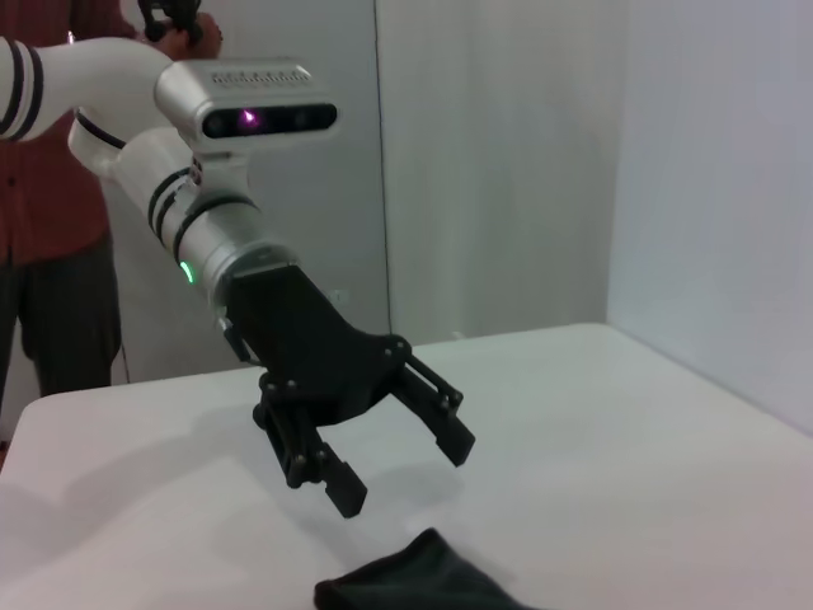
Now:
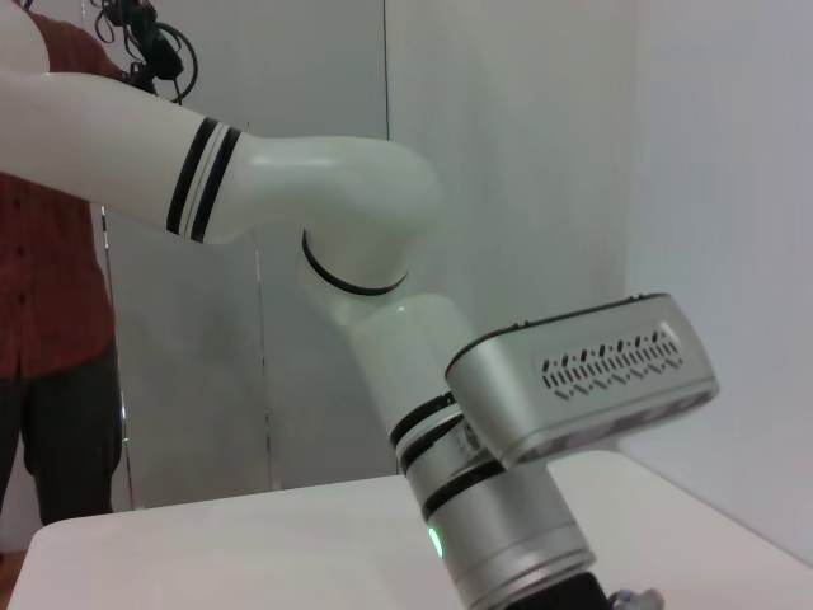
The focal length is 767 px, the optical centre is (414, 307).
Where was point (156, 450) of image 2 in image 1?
[152, 336]
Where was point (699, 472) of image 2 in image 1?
[685, 338]
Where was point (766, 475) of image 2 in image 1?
[752, 339]
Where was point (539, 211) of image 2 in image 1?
[532, 82]
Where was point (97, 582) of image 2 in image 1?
[88, 450]
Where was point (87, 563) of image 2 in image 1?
[78, 433]
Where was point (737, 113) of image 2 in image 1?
out of view
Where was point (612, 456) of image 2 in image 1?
[600, 327]
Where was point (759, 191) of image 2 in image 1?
[758, 43]
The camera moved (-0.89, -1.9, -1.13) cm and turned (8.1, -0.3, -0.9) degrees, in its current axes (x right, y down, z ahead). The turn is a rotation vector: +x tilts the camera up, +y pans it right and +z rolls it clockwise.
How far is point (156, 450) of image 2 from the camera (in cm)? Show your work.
In image 1: (152, 336)
Lens distortion: small
Corrected for the turn = (152, 336) rotated by (-8.1, 0.3, 0.9) degrees = (151, 442)
Parallax in y = 442 - 450 = -8 px, too small to triangulate
Depth by eye ≈ 179.7 cm
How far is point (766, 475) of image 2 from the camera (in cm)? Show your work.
In image 1: (752, 339)
Lens distortion: small
Corrected for the turn = (752, 339) rotated by (-8.1, 0.3, 0.9) degrees = (761, 455)
Parallax in y = 455 - 475 = -20 px
Pixels from centre = 455 - 307 = 148 px
Depth = (focal length * move down - pixels from centre * move ahead) / parallax = (767 * (-1.9) - 148 * (-1.13)) / (-20) = (-1457.3 - (-167.24)) / (-20) = -1290.06 / (-20) = 64.5 cm
